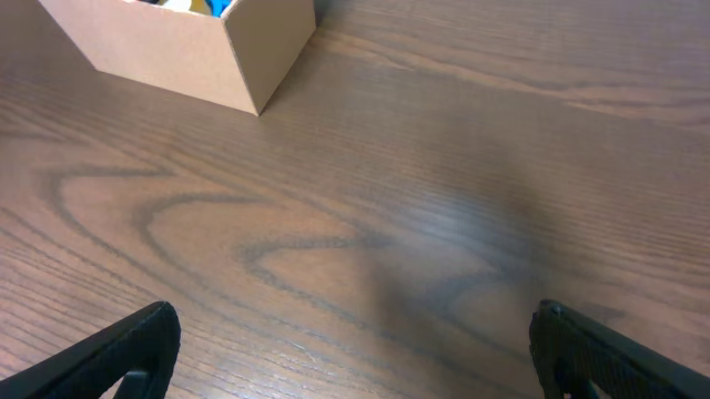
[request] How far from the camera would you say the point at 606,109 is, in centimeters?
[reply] 32.2cm
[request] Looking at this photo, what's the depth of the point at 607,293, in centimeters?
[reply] 24.4cm
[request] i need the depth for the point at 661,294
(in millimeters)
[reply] 243mm
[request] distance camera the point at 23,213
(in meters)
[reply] 0.289m
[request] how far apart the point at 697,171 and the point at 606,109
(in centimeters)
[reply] 8.4cm
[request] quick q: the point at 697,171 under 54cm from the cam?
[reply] yes
